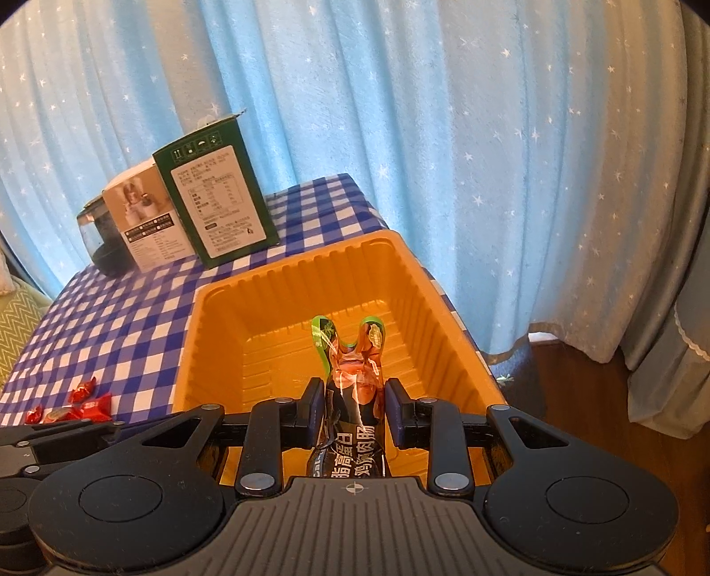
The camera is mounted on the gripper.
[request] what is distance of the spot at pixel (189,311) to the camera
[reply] About 40.8 cm.
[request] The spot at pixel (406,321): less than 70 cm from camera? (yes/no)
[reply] Yes.
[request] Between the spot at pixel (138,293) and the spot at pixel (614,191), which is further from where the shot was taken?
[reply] The spot at pixel (614,191).
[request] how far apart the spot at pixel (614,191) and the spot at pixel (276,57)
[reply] About 89.9 cm.
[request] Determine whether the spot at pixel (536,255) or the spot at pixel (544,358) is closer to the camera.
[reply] The spot at pixel (536,255).
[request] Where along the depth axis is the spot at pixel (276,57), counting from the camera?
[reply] About 51.7 cm.
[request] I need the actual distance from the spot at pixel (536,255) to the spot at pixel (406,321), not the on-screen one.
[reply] About 72.4 cm.
